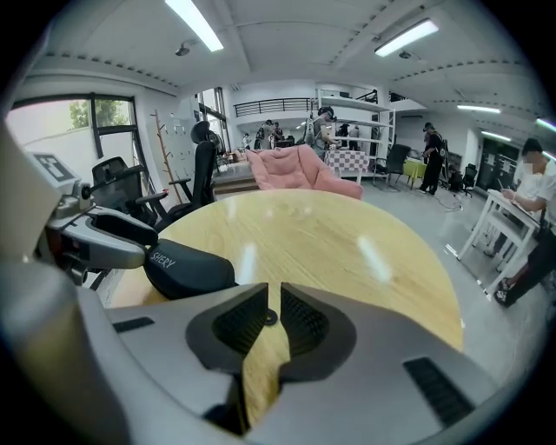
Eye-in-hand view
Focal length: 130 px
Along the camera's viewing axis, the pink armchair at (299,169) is 112.3 cm out.
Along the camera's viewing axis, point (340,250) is 19.4 cm out.
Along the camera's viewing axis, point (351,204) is 31.9 cm out.
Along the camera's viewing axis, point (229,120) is 460.4 cm out.
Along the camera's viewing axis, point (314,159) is 108.6 cm out.
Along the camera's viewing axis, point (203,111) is 350.7 cm out.
